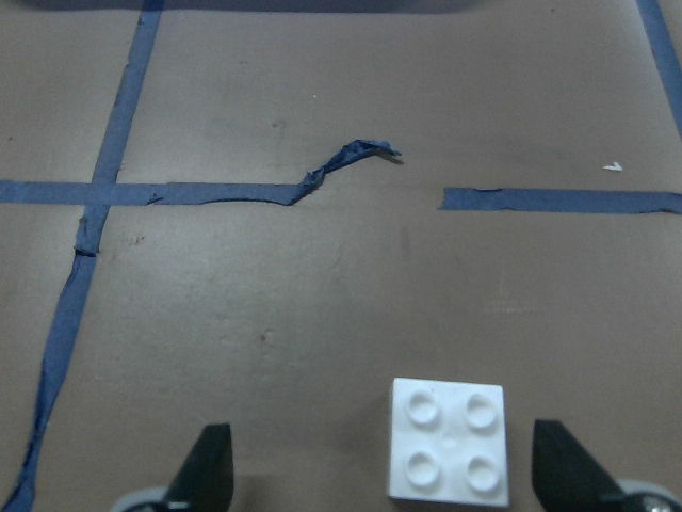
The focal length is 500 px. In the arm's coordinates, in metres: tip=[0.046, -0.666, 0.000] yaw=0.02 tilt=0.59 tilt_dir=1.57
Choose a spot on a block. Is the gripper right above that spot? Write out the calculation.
Block: at (449, 445)
Going straight down, the gripper lands at: (379, 434)
Offset right in the picture ≈ 0.018 m
Offset up in the picture ≈ -0.006 m
Picture right, in the arm's axes = (cos(yaw), sin(yaw)) = (cos(0.02), sin(0.02)) = (1.000, 0.020)
Picture up, in the arm's axes = (-sin(yaw), cos(yaw)) = (-0.020, 1.000)
Move = offset right · picture right + offset up · picture up = 0.018 · (1.000, 0.020) + (-0.006) · (-0.020, 1.000) = (0.018, -0.006) m
Target = tip + move = (0.046, -0.666) + (0.018, -0.006) = (0.064, -0.672) m
Distance to move = √(0.018² + (-0.006)²) = 0.019 m
Lined up (within 0.02 m)? 0.019 < 0.02, so yes
